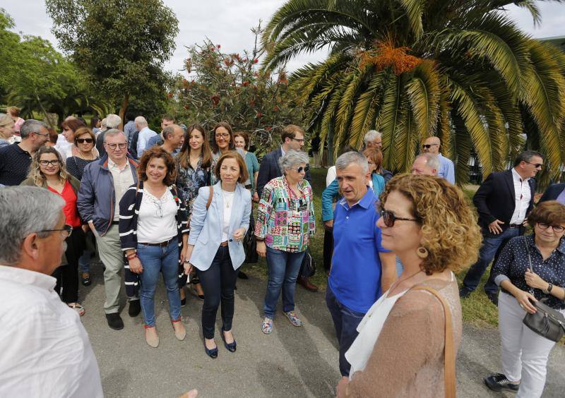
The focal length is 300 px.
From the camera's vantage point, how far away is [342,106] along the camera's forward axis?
7.24 meters

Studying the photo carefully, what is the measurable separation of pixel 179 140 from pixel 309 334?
2961mm

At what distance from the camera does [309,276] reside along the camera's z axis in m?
4.55

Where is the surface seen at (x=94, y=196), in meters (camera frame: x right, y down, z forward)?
(-2.00, -0.03, 3.22)

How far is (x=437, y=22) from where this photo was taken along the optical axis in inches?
289

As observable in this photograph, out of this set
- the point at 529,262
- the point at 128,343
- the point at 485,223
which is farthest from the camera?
the point at 485,223

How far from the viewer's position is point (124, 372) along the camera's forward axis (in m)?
2.65

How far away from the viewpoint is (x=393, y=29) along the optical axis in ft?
24.6

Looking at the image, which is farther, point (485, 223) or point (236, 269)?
point (485, 223)

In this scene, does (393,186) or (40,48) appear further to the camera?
(40,48)

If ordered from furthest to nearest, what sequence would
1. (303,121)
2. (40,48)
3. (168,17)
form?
(40,48) > (168,17) > (303,121)

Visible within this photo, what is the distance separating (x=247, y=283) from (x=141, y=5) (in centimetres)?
1298

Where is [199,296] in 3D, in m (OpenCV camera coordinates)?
(-1.09, 1.27, 3.96)

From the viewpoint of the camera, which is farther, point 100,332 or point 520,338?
point 100,332

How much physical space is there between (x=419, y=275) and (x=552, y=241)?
6.35 feet

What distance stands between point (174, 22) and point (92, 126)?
6423 millimetres

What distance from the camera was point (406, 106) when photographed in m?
6.88

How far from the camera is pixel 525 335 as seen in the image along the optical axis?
2402mm

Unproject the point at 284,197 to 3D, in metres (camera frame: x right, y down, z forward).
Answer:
(0.03, -0.01, 3.11)

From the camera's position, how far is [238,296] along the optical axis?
402 centimetres

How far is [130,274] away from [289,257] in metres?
1.65

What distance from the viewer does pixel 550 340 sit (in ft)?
7.34

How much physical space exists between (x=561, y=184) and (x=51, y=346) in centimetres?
521
